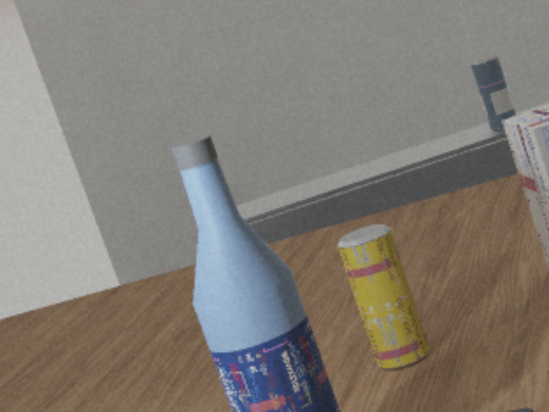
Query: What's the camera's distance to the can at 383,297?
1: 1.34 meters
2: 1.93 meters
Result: 1: 1.34 meters
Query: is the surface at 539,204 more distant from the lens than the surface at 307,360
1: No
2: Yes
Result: 2: Yes
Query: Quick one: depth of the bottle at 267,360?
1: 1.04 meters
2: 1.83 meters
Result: 1: 1.04 meters
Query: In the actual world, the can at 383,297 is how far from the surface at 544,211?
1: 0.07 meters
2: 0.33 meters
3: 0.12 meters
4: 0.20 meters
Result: 4: 0.20 meters
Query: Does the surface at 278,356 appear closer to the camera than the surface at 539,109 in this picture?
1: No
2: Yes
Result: 2: Yes
